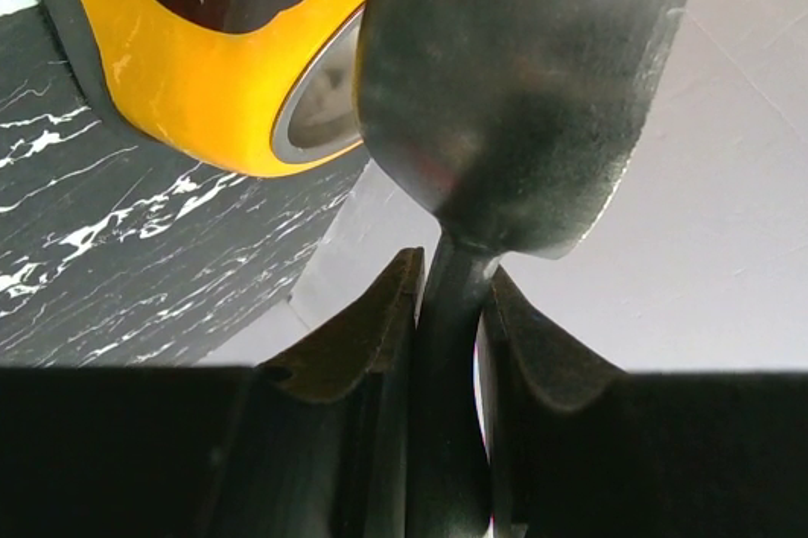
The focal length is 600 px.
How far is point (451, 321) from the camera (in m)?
0.10
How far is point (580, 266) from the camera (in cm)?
44.2
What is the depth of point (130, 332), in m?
0.45
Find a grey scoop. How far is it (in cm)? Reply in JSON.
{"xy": [530, 22], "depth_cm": 8.6}
